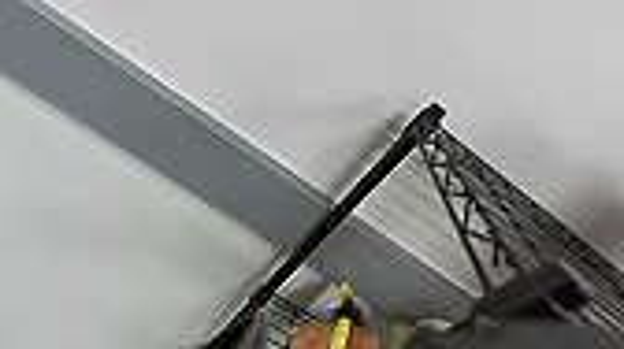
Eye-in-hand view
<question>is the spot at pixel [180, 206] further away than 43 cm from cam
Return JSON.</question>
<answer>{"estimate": true}</answer>
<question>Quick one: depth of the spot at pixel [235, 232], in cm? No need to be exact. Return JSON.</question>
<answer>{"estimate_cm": 62}</answer>
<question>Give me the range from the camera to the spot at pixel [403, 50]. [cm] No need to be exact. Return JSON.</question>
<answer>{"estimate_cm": 47}</answer>
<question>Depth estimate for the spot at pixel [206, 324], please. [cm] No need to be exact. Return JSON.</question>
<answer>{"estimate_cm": 74}</answer>
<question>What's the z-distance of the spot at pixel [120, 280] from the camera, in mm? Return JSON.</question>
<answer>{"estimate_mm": 707}</answer>
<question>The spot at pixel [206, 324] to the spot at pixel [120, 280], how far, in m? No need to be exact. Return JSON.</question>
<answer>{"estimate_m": 0.21}</answer>
